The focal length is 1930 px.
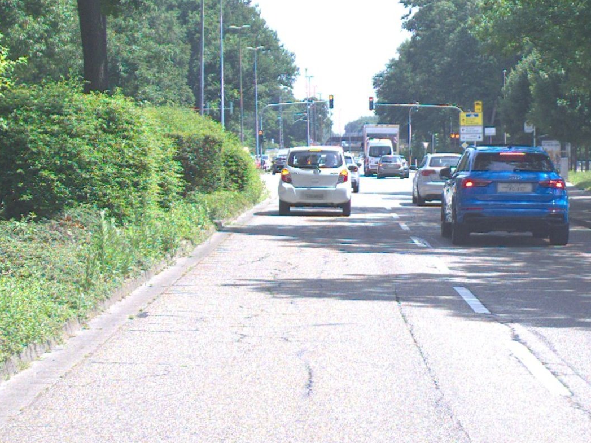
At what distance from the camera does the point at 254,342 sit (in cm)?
1489

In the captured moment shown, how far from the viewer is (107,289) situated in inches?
682

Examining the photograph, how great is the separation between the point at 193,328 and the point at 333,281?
5.70 m

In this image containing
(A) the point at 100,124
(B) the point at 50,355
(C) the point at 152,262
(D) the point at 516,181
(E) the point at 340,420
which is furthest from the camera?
(D) the point at 516,181

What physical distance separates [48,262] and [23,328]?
487 centimetres

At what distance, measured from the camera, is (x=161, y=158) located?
92.0ft

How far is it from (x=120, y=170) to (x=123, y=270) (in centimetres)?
879

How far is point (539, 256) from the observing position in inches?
1084

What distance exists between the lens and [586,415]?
11.4 meters

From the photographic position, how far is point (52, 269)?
1728cm

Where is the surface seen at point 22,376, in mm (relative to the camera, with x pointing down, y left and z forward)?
(981, 1741, 12401)

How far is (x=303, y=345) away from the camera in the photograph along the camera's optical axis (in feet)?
49.1

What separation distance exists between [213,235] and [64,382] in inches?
664

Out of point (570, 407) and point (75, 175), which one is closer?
point (570, 407)

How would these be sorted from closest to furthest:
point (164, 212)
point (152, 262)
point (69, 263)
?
point (69, 263)
point (152, 262)
point (164, 212)

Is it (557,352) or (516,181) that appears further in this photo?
(516,181)

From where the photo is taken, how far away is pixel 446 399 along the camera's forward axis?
38.8 ft

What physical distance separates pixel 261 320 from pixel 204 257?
357 inches

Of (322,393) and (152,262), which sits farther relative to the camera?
(152,262)

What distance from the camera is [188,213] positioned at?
3008 cm

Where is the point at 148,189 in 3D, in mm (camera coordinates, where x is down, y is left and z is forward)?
(-447, 2098, 27704)

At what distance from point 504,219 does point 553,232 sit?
2.57 feet

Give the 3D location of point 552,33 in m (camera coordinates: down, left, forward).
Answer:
(-5.95, -8.17, 61.30)
